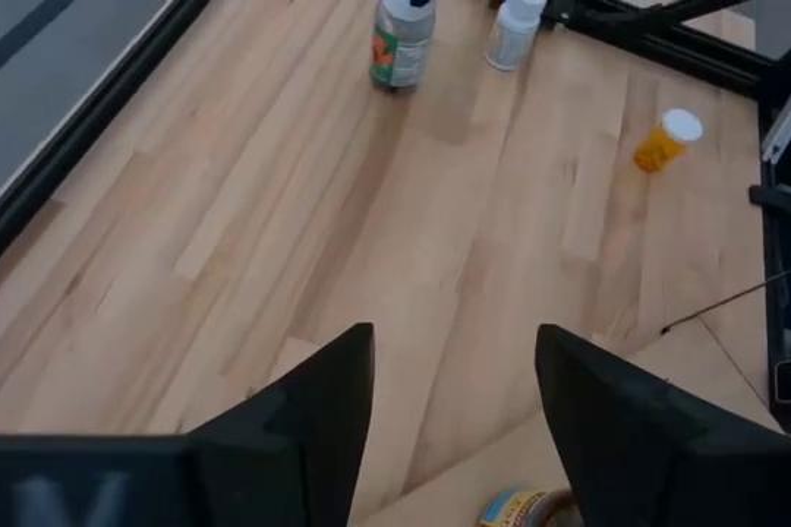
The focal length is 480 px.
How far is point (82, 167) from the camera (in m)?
0.447
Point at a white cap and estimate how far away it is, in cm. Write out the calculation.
Position in the image: (681, 123)
Edges: (664, 116), (700, 135)
Size in the image = √((700 - 664)² + (135 - 116)²) = 41 px
Actual size ≈ 4.5 cm
Depth = focal length × actual size / size in the image = 480 × 4.5 / 41 = 52.7 cm
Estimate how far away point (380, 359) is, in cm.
42.3
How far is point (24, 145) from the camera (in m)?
1.376
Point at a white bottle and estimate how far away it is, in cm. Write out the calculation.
Position in the image: (506, 56)
Edges: (495, 25), (533, 39)
Size in the image = √((533 - 495)² + (39 - 25)²) = 40 px
Actual size ≈ 4.9 cm
Depth = focal length × actual size / size in the image = 480 × 4.9 / 40 = 58.8 cm
